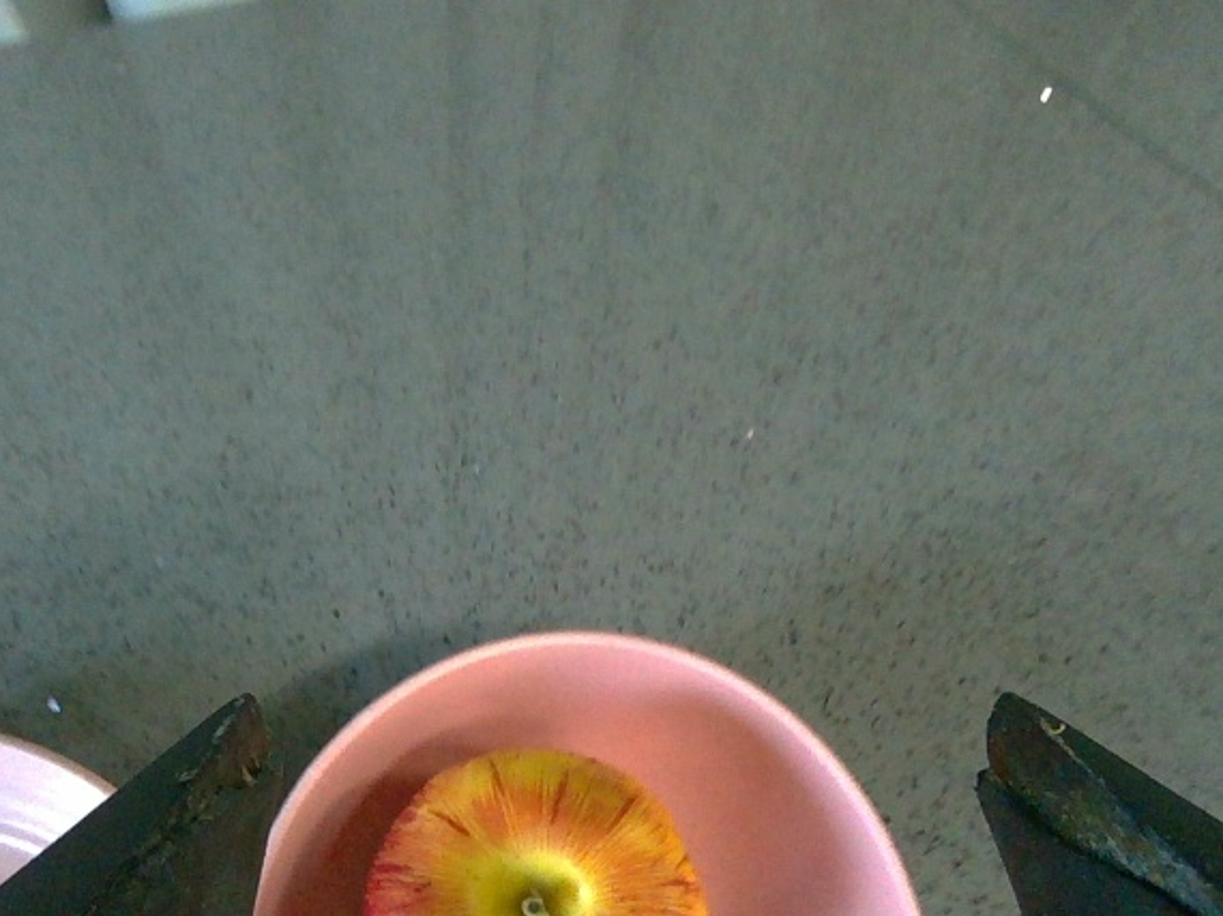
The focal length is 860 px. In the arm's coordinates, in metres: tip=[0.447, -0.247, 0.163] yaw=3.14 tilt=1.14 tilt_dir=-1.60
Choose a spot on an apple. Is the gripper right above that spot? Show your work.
Apple: pixel (533, 891)
Where the gripper would land: (547, 865)
Gap right in the picture ≈ -0.003 m
Gap up in the picture ≈ -0.004 m
Picture right, in the arm's axes = (cos(yaw), sin(yaw)) = (cos(3.14), sin(3.14)) = (-1.000, 0.002)
Picture up, in the arm's axes = (-sin(yaw), cos(yaw)) = (-0.002, -1.000)
Move = gap right × picture right + gap up × picture up = -0.003 × (-1.000, 0.002) + (-0.004) × (-0.002, -1.000) = (0.003, 0.004) m
Goal = tip + move = (0.447, -0.247) + (0.003, 0.004) = (0.450, -0.243) m
Distance to move = √(0.003² + 0.004²) = 0.005 m
Lined up (within 0.02 m)? 0.005 < 0.02, so yes
